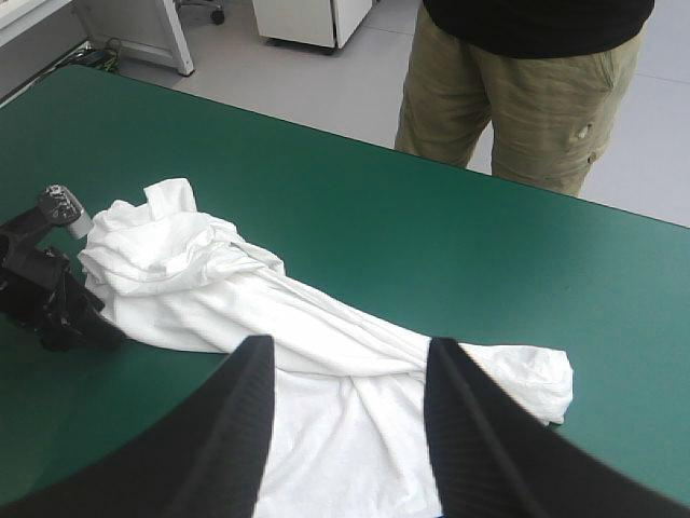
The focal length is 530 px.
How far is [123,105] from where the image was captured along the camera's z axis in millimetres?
862

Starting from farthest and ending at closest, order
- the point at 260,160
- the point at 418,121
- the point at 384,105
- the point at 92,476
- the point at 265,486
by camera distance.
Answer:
the point at 384,105 > the point at 418,121 > the point at 260,160 > the point at 265,486 > the point at 92,476

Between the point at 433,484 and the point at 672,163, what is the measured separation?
5.320ft

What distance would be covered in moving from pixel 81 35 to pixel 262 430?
2924mm

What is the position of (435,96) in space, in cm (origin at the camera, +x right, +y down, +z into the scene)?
(15.5, -23.4, 90.7)

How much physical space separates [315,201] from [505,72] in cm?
32.4

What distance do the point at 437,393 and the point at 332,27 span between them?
2.377 meters

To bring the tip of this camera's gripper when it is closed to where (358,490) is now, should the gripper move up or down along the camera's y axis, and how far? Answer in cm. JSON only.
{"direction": "down", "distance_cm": 17.8}

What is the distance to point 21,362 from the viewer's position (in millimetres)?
559

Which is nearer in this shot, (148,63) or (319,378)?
(319,378)

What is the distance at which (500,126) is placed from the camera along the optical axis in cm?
82.7

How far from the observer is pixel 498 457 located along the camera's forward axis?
0.074m

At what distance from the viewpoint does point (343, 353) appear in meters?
0.526

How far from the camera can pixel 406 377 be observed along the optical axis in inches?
20.09

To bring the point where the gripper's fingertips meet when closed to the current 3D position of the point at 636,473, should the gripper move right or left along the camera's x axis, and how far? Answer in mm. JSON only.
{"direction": "right", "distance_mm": 239}

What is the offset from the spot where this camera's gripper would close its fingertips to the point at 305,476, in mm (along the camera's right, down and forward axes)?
(-34, 172, 329)

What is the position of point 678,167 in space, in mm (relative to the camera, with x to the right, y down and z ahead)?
(1036, -205, 1665)

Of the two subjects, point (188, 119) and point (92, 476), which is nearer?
point (92, 476)

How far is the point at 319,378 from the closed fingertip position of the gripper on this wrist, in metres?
0.407

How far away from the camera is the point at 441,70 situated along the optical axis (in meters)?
0.861

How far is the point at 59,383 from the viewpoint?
1.765 feet

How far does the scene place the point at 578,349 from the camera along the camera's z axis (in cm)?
51.8

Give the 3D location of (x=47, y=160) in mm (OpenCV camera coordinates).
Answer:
(-429, -107, 779)

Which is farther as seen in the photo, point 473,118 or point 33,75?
point 33,75

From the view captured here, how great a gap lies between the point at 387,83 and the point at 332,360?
74.35 inches

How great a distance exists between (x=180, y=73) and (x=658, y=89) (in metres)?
1.955

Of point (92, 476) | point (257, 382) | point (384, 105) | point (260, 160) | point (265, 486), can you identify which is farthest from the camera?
point (384, 105)
